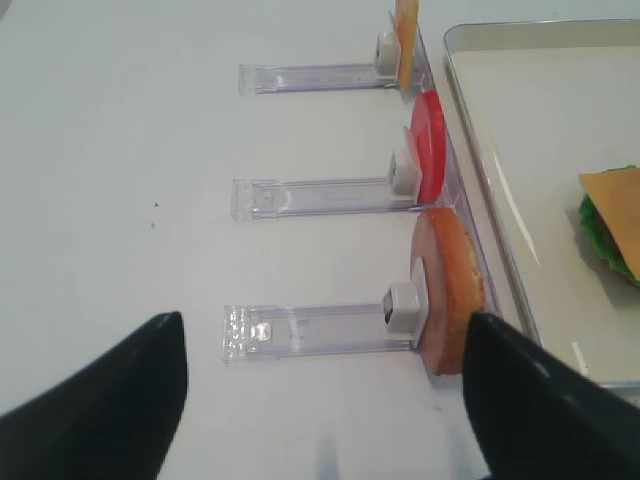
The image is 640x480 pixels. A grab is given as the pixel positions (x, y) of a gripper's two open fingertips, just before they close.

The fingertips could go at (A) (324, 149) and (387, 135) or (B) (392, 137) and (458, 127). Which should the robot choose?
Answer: B

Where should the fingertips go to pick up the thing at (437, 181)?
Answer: [[391, 136], [460, 130]]

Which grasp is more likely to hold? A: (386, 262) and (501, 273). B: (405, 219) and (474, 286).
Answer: A

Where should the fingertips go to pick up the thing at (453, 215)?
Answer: [[385, 268], [504, 273]]

